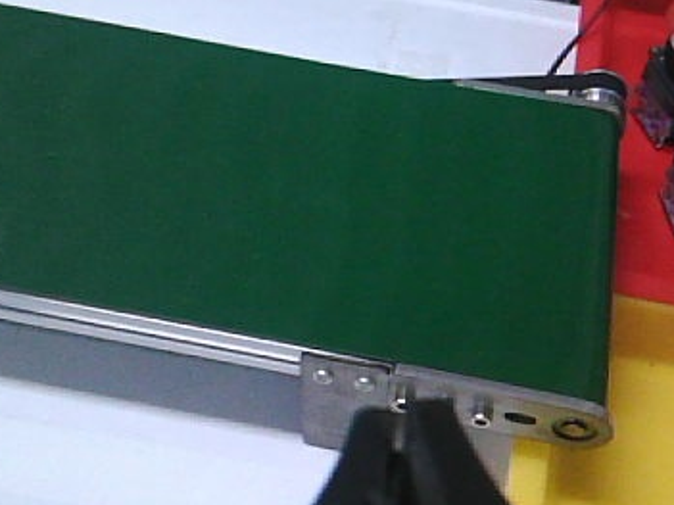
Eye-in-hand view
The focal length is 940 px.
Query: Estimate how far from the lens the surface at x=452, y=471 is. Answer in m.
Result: Approx. 0.094 m.
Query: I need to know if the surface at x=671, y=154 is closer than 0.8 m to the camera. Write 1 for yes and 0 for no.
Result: 1
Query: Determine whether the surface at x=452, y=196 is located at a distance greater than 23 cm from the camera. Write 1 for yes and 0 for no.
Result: 1
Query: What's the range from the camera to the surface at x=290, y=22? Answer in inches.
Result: Approx. 21.9 in.
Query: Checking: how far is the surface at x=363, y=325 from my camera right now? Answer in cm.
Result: Approx. 35.0 cm.
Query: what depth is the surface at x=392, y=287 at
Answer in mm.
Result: Approx. 360 mm.
